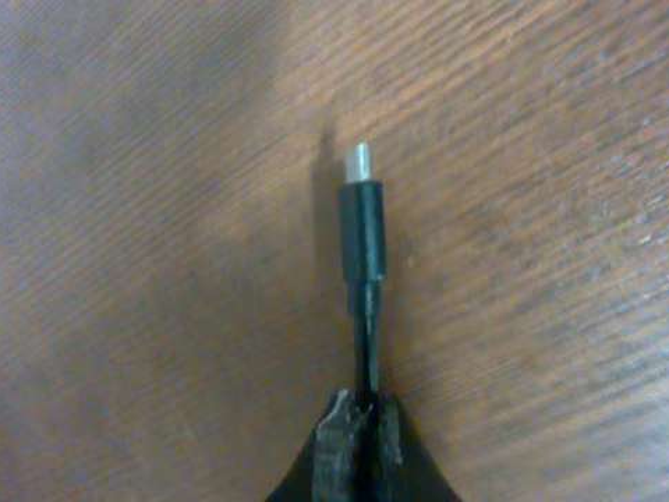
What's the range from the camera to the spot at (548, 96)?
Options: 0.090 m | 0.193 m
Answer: 0.090 m
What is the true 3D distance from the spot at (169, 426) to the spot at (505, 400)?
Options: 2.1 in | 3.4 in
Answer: 3.4 in
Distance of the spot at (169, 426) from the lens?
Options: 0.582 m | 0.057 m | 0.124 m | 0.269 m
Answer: 0.124 m
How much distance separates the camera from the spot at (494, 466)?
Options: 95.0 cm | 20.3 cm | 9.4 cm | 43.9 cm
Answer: 9.4 cm
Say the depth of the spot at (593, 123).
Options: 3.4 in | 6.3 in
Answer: 3.4 in
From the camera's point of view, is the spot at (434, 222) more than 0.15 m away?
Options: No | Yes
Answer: No
